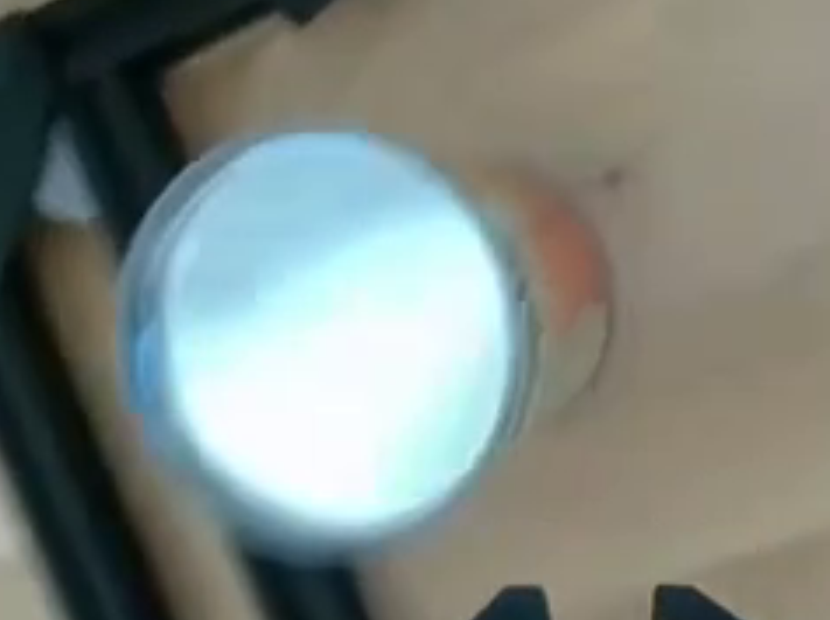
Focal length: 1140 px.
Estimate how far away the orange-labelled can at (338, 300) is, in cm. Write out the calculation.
Real size ≈ 6.5 cm
Edge pixels: (211, 155), (483, 466)
Apparent size = √((483 - 211)² + (466 - 155)²) = 413 px
Depth = focal length · real size / apparent size = 1140 · 6.5 / 413 = 17.9 cm
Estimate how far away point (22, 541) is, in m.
0.31
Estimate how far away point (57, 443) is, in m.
0.29
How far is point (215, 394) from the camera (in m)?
0.18
